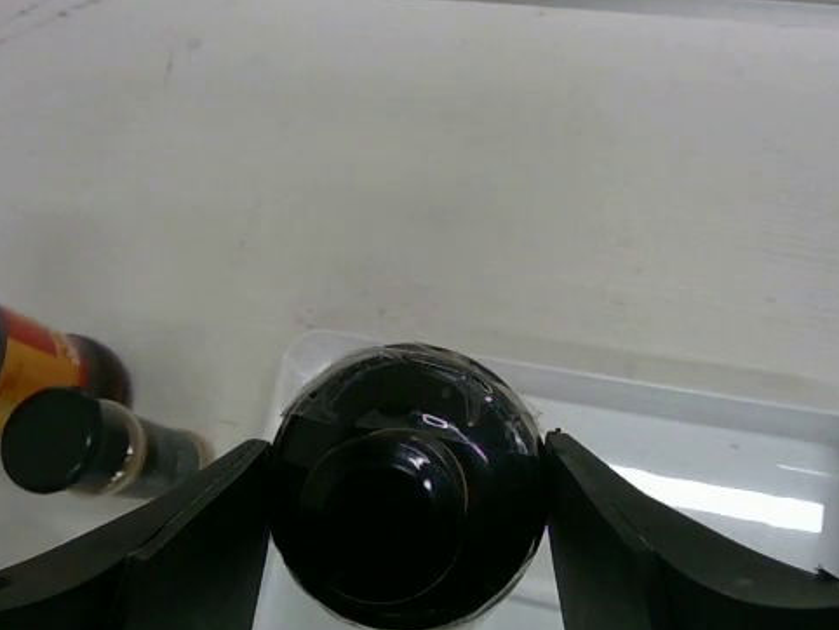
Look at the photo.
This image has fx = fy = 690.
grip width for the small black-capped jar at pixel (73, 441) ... 1.5 inches
